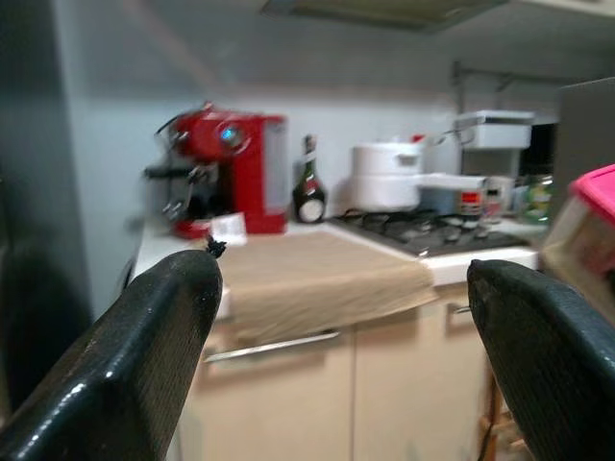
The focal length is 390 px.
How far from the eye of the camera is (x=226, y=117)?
78.8 centimetres

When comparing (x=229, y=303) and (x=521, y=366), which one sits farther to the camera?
(x=229, y=303)

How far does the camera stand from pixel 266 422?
583mm

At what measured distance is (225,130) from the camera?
2.588 feet

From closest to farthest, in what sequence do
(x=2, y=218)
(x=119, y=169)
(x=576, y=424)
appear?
1. (x=576, y=424)
2. (x=2, y=218)
3. (x=119, y=169)

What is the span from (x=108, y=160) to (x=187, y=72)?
27.8 cm

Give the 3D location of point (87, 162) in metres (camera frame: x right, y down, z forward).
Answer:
(-0.507, -0.157, 0.881)

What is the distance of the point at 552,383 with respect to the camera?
67mm

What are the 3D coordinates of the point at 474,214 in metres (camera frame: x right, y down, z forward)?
(0.437, -0.046, 1.042)

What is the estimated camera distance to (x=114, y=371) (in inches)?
2.22

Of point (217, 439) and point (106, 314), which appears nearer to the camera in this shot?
point (106, 314)

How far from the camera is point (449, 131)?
124.4 cm

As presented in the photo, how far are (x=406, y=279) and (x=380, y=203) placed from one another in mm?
357

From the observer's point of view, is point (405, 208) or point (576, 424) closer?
point (576, 424)

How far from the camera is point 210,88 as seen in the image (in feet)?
3.105

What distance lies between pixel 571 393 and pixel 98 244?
1.017m

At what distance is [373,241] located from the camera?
83.0 cm

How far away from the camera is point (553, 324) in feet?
0.220

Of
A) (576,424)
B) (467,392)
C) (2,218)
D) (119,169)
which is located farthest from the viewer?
(119,169)

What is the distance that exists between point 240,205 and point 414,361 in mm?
465

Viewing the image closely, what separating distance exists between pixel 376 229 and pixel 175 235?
44.4 cm

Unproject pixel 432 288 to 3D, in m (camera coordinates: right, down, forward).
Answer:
(0.198, 0.093, 0.634)

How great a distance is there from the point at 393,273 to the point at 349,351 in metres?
0.142
